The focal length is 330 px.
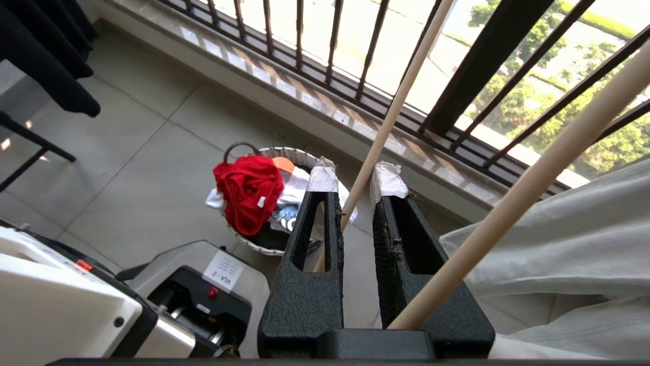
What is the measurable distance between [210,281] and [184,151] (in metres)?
0.658

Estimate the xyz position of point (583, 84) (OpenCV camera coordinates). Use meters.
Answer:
(0.574, -0.224, 0.732)

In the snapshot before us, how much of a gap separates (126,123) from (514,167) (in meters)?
1.570

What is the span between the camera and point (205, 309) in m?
0.987

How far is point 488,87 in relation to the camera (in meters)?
0.927

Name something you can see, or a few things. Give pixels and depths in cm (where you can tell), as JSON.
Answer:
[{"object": "hanger", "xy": [394, 109]}, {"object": "red garment", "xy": [249, 190], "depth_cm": 97.1}, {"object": "laundry basket", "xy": [264, 153], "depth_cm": 110.2}]

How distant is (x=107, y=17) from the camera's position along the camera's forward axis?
1547mm

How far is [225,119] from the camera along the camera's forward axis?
1485mm

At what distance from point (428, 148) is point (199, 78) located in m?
1.088

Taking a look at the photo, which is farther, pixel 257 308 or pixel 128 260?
pixel 128 260

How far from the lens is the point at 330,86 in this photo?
1.201m

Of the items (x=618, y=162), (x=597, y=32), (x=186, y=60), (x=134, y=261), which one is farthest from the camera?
(x=186, y=60)

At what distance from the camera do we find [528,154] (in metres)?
1.045

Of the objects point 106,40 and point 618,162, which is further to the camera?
point 106,40

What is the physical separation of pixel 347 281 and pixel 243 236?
46.8cm

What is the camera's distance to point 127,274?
102.1 cm

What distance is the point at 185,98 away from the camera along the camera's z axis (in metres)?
1.512

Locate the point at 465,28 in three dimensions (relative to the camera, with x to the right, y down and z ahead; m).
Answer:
(0.349, -0.392, 0.825)
